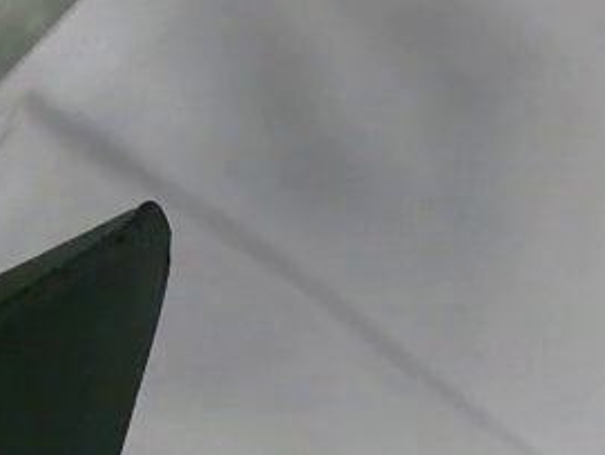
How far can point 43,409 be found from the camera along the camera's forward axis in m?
0.12

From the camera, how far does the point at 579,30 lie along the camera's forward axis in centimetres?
24.0

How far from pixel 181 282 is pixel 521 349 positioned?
11.5 centimetres

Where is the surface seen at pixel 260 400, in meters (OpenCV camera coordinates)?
(-0.012, 0.054, 0.289)

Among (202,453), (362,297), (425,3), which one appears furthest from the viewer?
(202,453)

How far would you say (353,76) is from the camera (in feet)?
0.79

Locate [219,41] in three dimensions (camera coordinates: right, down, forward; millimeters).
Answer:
(-21, -49, 230)

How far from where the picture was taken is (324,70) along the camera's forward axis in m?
0.24

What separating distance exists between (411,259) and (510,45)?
0.240 feet

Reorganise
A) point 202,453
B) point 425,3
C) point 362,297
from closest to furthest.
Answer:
point 425,3 < point 362,297 < point 202,453

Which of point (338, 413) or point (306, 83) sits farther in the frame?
point (338, 413)

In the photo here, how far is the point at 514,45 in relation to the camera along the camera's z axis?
0.789 ft

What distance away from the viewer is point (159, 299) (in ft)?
0.50

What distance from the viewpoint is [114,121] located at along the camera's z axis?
23.8cm

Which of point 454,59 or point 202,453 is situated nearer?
point 454,59

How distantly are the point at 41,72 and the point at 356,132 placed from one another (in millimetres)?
83

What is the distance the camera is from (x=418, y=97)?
0.24m

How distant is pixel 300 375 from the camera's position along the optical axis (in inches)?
11.29

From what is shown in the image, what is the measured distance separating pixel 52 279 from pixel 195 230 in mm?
139

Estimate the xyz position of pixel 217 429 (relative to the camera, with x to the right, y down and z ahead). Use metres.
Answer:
(-0.025, 0.063, 0.292)

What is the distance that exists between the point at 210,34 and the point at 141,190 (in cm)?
4.8

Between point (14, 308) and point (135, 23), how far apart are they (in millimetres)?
133

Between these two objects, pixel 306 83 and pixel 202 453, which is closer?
pixel 306 83
